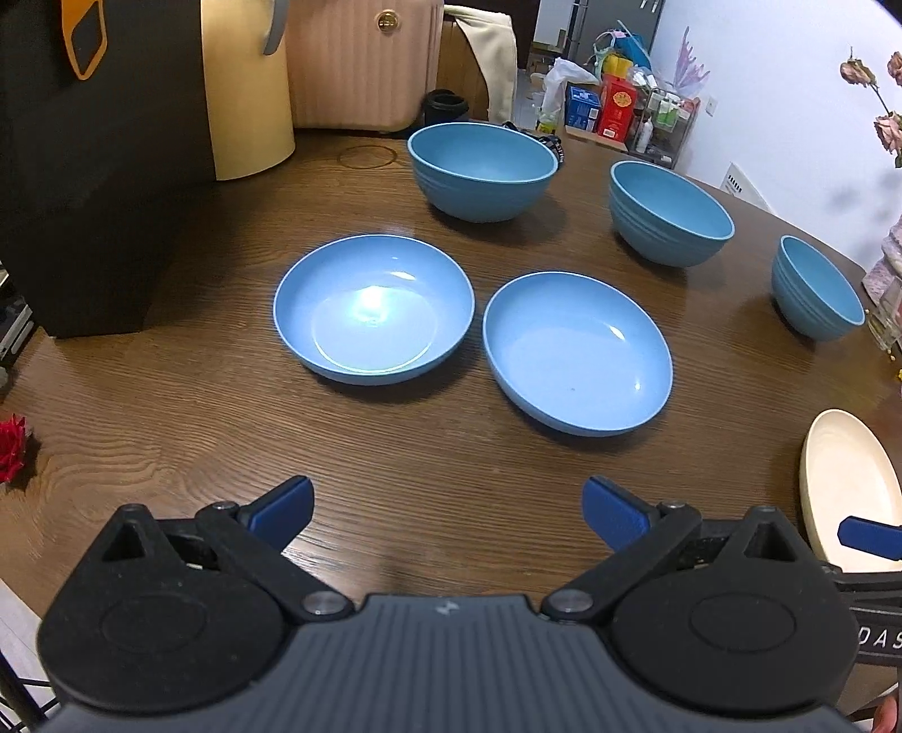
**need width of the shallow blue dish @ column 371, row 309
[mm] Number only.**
143

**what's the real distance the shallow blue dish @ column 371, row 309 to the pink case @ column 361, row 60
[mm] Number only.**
376

